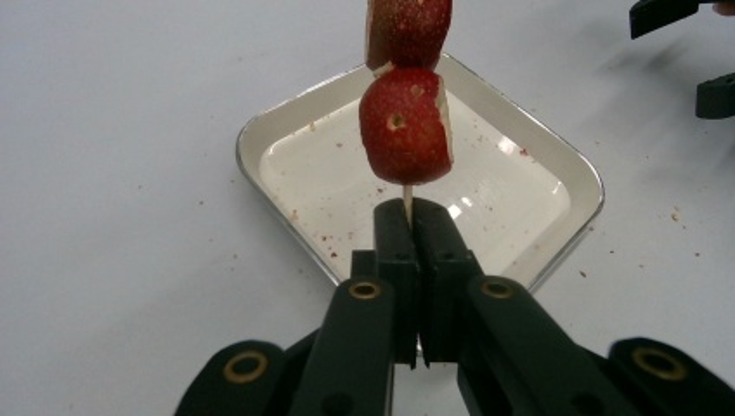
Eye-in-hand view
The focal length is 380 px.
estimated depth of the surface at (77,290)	16 cm
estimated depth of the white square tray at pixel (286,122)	21 cm
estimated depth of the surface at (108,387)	14 cm
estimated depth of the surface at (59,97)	21 cm
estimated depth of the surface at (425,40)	9 cm
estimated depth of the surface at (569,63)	28 cm
